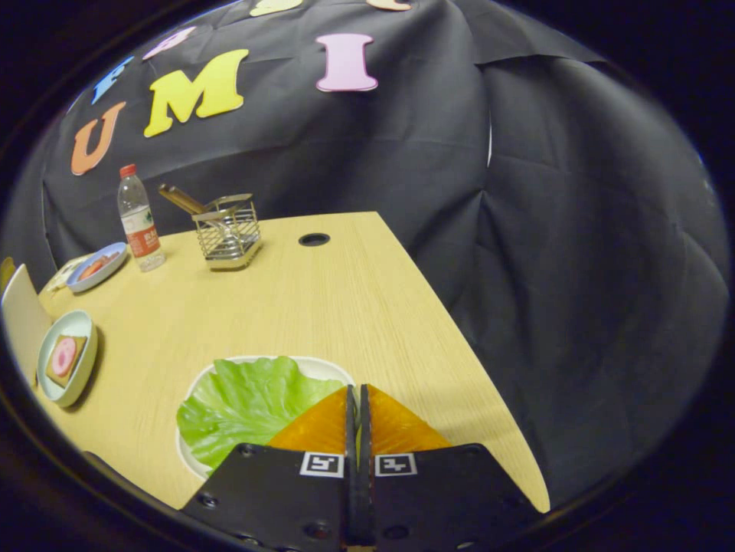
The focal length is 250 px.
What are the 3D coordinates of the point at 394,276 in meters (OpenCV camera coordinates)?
(0.036, 0.001, 0.326)

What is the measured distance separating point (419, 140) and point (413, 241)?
37.3 centimetres

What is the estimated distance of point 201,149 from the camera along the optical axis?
48.8 cm

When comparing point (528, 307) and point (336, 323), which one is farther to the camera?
point (528, 307)

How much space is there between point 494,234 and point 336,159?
1.734 ft

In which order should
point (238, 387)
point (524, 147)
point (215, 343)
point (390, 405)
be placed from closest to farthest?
point (390, 405), point (238, 387), point (215, 343), point (524, 147)

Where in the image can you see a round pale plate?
(47, 384)

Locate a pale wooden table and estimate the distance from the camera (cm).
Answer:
(341, 306), 26.9 cm

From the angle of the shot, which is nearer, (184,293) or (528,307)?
(184,293)

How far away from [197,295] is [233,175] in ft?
1.549

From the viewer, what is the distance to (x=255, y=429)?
12.2 cm

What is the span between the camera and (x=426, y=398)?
160mm

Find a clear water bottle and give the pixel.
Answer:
(138, 222)

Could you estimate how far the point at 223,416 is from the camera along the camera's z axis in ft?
0.418

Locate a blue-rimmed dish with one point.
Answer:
[115,251]

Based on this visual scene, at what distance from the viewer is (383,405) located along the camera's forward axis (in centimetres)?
11.5

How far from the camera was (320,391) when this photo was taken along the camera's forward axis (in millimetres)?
160

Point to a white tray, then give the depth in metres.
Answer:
(325, 369), 0.178 metres

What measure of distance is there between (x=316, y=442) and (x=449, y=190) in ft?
2.552

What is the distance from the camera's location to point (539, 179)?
0.451 metres

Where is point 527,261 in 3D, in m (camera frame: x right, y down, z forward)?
(0.433, -0.046, 0.564)

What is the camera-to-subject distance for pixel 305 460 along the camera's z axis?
5.7cm

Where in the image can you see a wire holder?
(227, 234)
